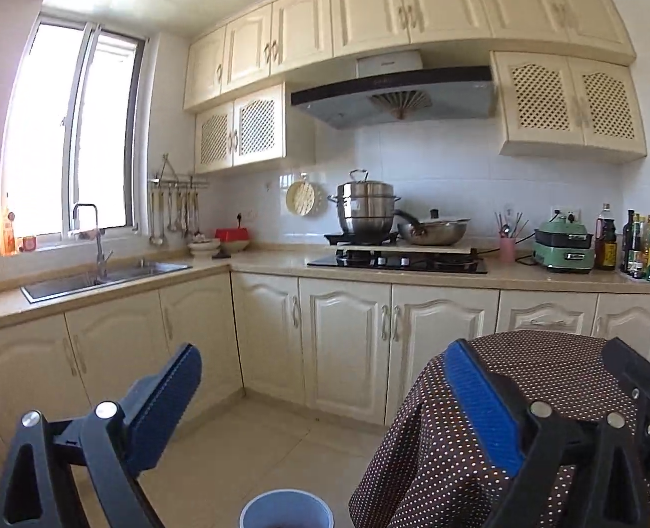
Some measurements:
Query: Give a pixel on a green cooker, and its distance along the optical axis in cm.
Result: <562, 243>, 91 centimeters
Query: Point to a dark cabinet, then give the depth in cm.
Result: Not in the image
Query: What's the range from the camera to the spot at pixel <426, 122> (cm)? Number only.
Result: 148
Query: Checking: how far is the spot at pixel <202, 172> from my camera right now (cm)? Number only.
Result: 189
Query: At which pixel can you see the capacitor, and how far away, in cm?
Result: Not in view
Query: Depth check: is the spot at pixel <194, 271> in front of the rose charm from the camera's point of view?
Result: No rose charm visible
